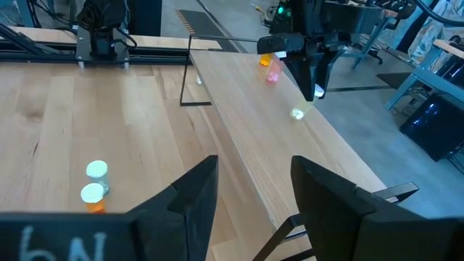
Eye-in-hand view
To center the pink bottle seen at [276, 67] on the tool axis, the gripper moves 7.7 centimeters right and 0.8 centimeters up.
To center on the pale yellow bottle seen at [299, 112], the arm must translate right.
The remaining forward travel before the fingers are even with the pink bottle seen at [276, 67] is 37.5 centimeters.
Along the tool axis, the pale yellow bottle seen at [299, 112] sits beyond the tool tip by 29.3 centimeters.
